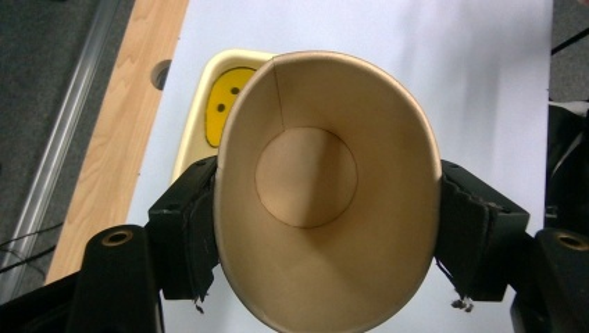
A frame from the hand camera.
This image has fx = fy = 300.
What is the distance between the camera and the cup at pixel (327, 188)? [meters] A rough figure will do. about 0.16 m
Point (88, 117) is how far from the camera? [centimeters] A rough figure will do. about 117 cm
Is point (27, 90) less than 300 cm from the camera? yes
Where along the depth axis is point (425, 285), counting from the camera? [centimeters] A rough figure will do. about 35 cm
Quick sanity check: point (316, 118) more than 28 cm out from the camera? no
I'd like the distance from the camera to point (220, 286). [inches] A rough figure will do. about 14 in
